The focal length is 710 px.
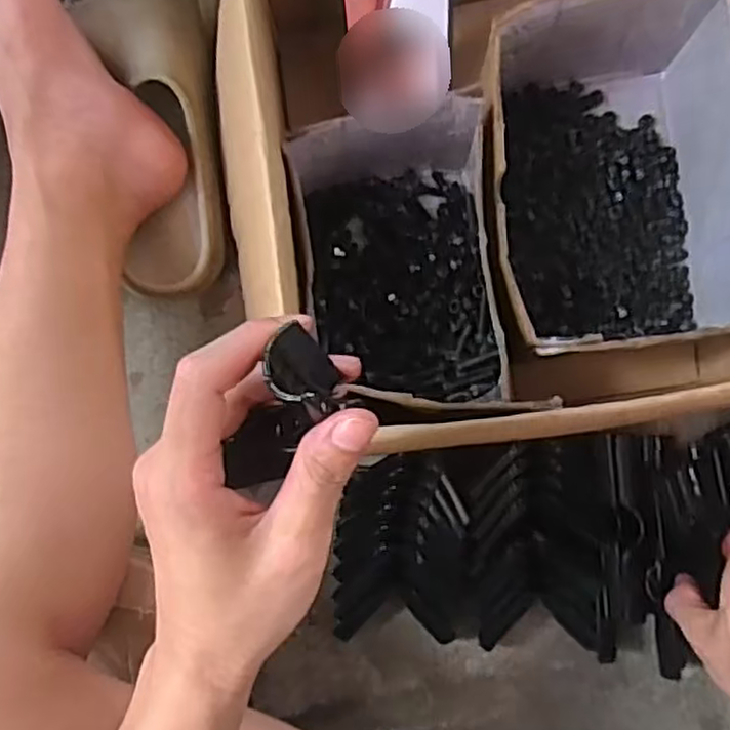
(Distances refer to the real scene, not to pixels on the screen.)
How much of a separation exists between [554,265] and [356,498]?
0.705 ft

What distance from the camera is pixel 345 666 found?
524 millimetres

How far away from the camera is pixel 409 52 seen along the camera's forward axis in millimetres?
501

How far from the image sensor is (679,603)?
1.535ft

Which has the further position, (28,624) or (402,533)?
(402,533)

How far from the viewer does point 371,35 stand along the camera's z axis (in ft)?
1.602

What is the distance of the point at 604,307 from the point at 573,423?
5.28 inches

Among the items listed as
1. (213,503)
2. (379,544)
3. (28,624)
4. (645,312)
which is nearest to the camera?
(213,503)

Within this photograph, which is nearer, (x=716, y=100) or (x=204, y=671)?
(x=204, y=671)

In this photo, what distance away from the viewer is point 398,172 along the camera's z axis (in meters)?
0.542

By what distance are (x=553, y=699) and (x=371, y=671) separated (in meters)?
0.137

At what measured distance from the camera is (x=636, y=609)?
495 millimetres

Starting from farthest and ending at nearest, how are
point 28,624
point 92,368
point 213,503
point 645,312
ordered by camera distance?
point 645,312 > point 92,368 > point 28,624 > point 213,503

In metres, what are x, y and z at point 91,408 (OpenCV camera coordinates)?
(-0.161, 0.026, 0.399)

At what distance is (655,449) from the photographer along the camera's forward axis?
532mm

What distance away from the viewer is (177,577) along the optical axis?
0.257m

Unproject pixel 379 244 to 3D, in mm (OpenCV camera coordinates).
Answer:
(8, -86, 533)

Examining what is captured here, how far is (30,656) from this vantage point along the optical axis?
0.329 m

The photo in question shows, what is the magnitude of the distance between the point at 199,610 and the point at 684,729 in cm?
43.6

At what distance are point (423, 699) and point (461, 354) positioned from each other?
0.860ft

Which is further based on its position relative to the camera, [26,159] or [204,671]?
[26,159]

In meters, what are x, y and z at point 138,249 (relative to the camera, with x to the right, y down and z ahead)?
(-0.168, -0.084, 0.516)

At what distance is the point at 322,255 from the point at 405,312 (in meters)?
0.077
